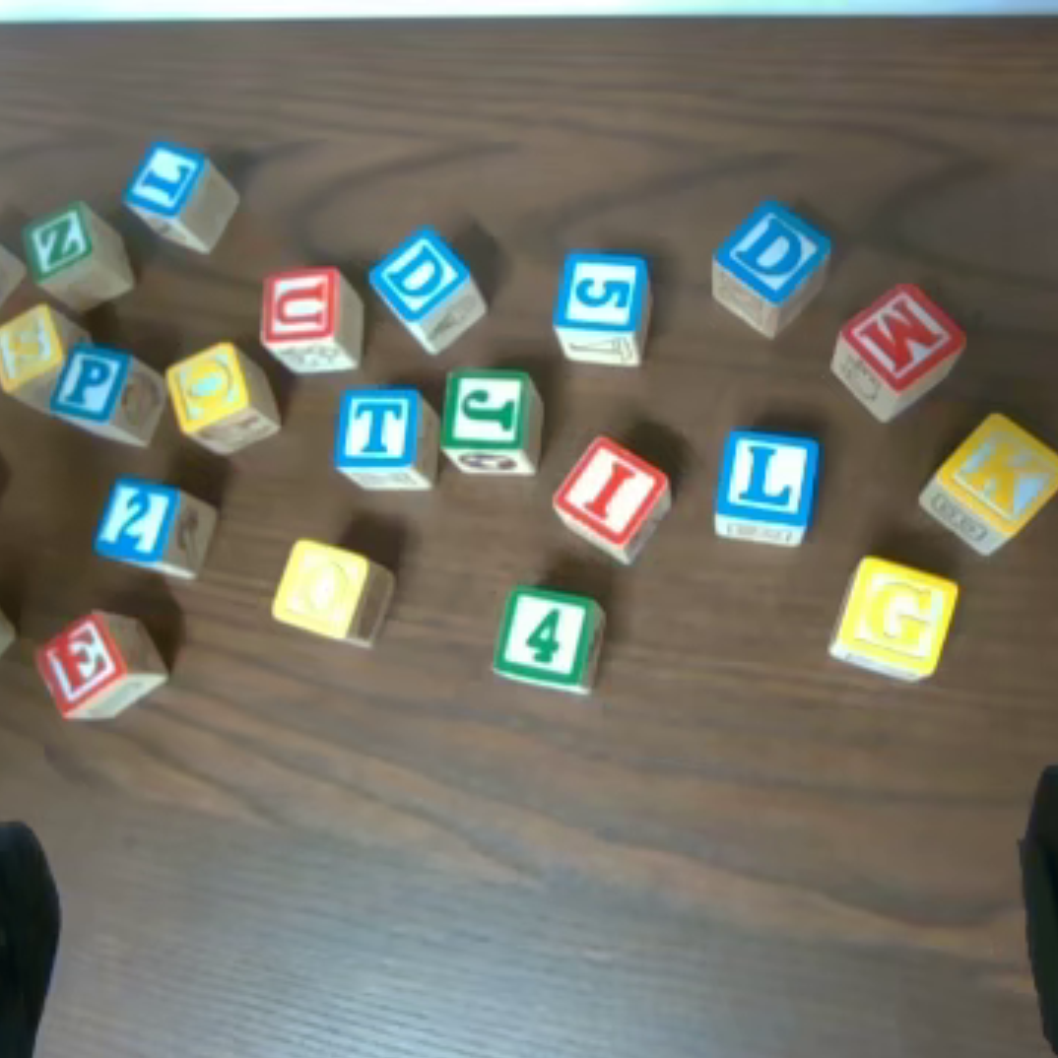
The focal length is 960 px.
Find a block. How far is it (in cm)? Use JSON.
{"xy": [1000, 477], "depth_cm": 30.1}
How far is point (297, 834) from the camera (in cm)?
35.3
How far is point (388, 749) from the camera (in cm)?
35.3
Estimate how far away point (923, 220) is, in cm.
35.8
